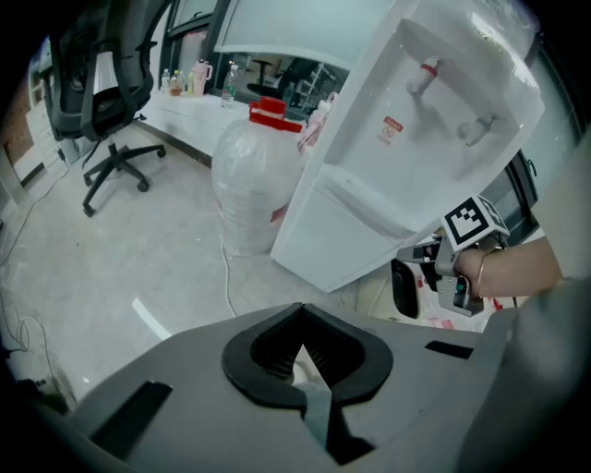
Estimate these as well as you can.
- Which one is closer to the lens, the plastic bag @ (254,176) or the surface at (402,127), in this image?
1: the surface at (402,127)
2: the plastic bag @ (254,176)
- 1
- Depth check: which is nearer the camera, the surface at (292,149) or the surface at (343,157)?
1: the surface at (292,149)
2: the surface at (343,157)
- 2
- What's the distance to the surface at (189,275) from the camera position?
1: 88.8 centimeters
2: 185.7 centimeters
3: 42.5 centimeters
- 3
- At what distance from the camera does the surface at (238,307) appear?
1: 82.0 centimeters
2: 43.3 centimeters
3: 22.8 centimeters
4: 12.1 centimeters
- 2
